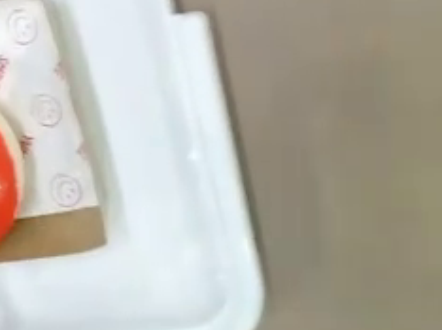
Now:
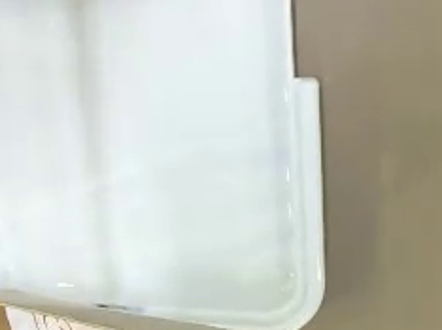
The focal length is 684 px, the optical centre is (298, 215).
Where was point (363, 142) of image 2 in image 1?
[281, 88]
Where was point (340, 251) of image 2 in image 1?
[275, 235]
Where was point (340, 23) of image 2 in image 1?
out of view
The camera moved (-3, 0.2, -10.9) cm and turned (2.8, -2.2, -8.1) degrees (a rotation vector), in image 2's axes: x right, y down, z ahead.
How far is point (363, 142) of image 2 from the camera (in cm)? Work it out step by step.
In image 1: (281, 88)
Lens distortion: small
Without the rotation = (281, 88) rotated by (-2.8, 2.2, 8.1) degrees = (323, 123)
Disparity in x = 323 - 363 = -40 px
Pixels from centre = 323 - 298 = 25 px
Depth = (focal length · move right - pixels from centre · move ahead) / disparity = (684 · (-3) - 25 · (-10.9)) / (-40) = (-2052 - (-272.5)) / (-40) = -1779.5 / (-40) = 44.5 cm
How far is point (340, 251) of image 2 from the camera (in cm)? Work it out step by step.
In image 1: (275, 235)
Lens distortion: small
Without the rotation = (275, 235) rotated by (-2.8, 2.2, 8.1) degrees = (296, 267)
Disparity in x = 296 - 340 = -44 px
Pixels from centre = 296 - 298 = -2 px
Depth = (focal length · move right - pixels from centre · move ahead) / disparity = (684 · (-3) - (-2) · (-10.9)) / (-44) = (-2052 - 21.8) / (-44) = -2073.8 / (-44) = 47.1 cm
